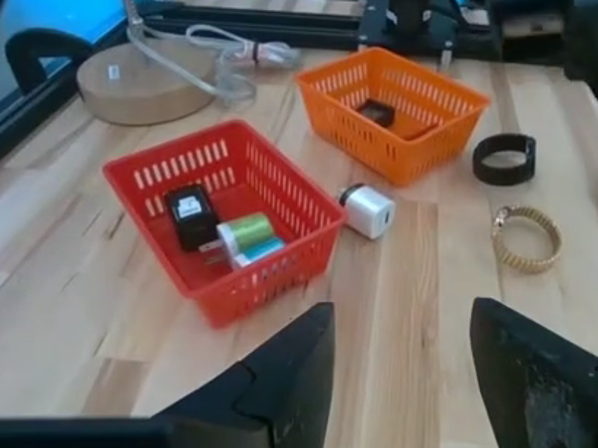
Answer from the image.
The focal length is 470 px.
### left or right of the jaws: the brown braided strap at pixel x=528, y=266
It's right for the brown braided strap at pixel x=528, y=266.

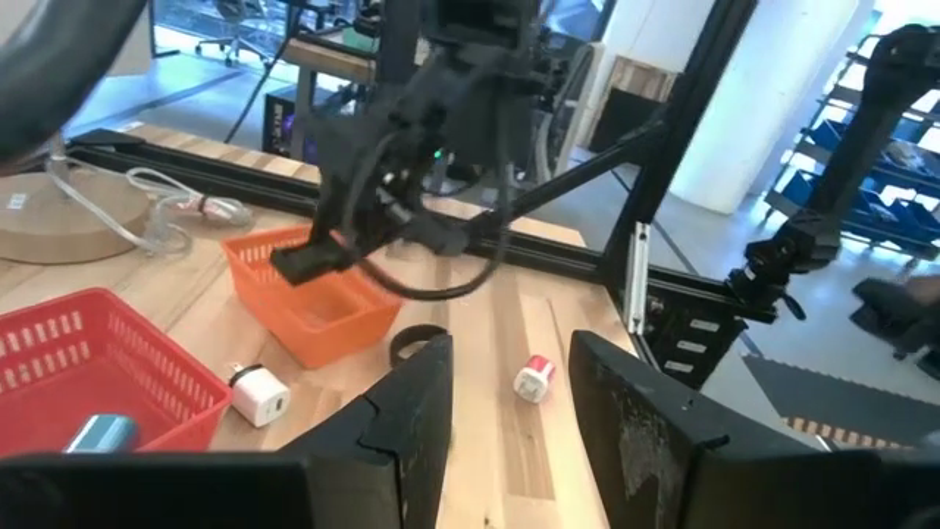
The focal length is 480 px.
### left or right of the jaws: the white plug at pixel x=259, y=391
It's left for the white plug at pixel x=259, y=391.

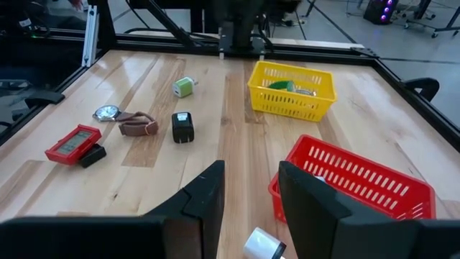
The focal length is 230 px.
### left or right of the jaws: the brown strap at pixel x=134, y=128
It's left for the brown strap at pixel x=134, y=128.

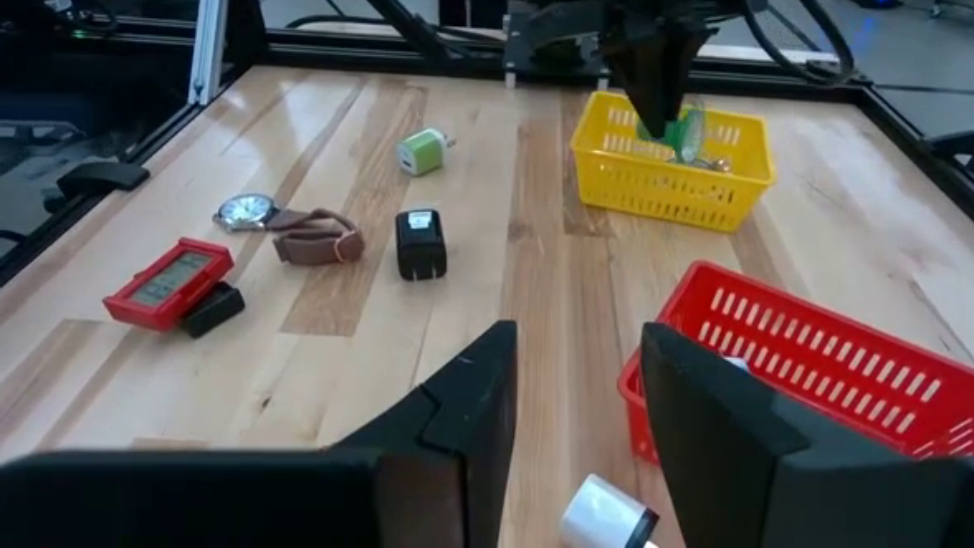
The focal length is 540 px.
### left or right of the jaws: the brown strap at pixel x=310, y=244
It's left for the brown strap at pixel x=310, y=244.

